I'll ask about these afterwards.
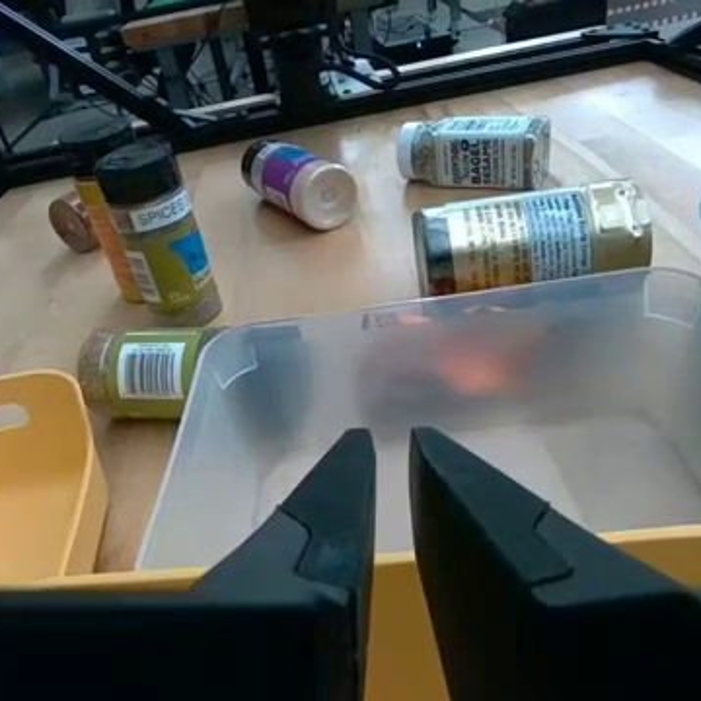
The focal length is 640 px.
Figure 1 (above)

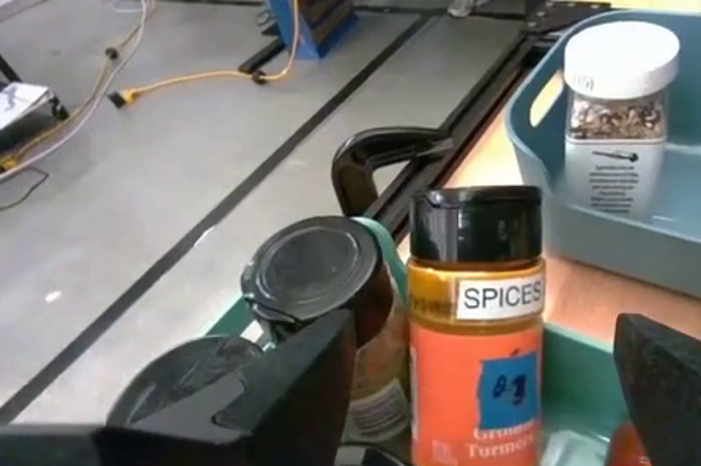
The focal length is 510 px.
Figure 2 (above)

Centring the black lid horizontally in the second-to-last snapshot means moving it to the right.
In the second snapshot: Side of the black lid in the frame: right.
